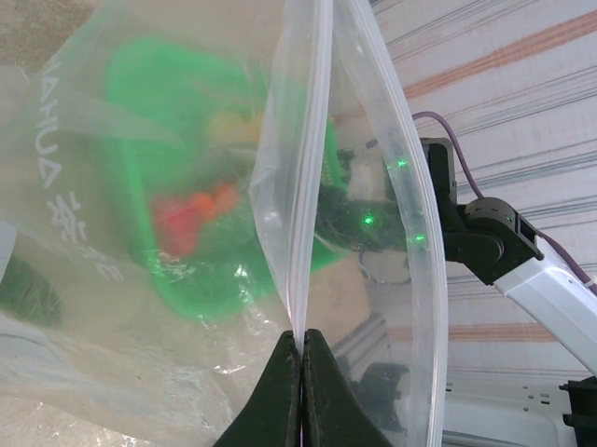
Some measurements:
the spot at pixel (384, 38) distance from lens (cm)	79.1
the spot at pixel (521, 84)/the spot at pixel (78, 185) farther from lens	spot at pixel (521, 84)
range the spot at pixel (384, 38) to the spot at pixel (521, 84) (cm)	29.5
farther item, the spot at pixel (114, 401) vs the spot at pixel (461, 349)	spot at pixel (461, 349)
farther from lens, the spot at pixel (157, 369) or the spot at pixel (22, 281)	spot at pixel (157, 369)
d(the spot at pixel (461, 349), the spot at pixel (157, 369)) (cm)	66.1
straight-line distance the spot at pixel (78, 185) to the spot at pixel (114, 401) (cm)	19.6
